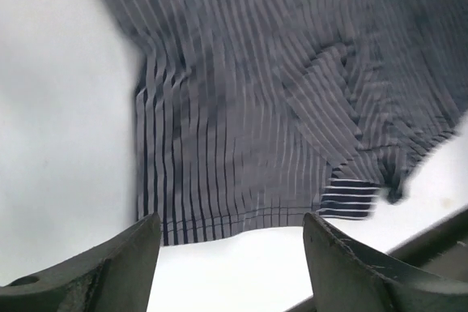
1. Along the gripper's forward direction, how far do the fingertips have left to the cloth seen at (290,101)? A rough figure will do.
Counting only the direction the gripper points, the cloth is ahead of the jaw tips by 0.12 metres.
2. Sideways, where's the cloth compared to the fingertips? A rough figure will do.
The lateral shift required before the jaws line up with the cloth is 0.04 metres to the right.
